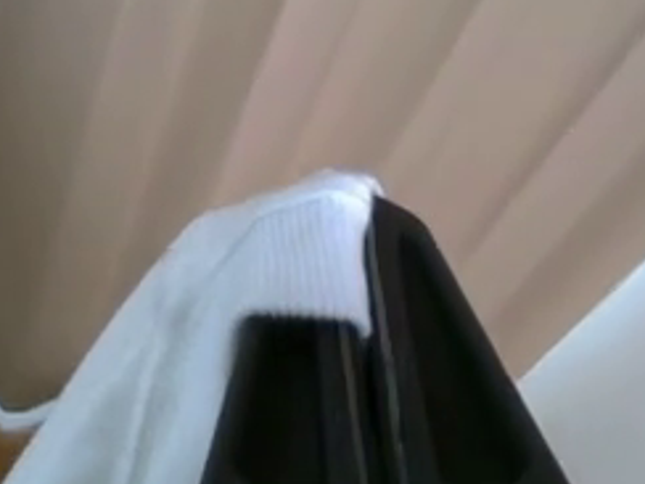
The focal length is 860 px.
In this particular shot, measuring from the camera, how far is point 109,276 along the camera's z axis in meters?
1.157

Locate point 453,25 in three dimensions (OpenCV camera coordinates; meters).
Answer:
(0.128, -0.212, 0.858)

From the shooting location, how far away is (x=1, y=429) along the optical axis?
1.361 metres

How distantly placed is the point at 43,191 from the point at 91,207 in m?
0.060

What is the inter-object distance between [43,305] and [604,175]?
739 millimetres

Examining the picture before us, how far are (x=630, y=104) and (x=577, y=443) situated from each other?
53.0cm

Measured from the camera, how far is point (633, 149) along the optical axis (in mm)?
1030

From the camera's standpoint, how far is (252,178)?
0.974 meters

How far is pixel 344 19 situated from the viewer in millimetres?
839

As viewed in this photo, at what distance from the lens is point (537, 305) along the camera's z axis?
1.258 meters

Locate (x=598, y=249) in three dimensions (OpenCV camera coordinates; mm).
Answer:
(366, 12, 1160)

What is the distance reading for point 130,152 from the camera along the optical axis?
0.978m

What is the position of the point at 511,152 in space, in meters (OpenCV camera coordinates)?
(0.217, -0.102, 1.008)

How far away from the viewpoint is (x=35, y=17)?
83.7 centimetres

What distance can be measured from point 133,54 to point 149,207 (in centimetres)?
23.8

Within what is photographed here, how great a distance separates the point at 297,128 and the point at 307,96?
4.6 cm

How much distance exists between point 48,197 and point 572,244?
67.4 centimetres

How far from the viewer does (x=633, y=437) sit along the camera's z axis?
1160mm
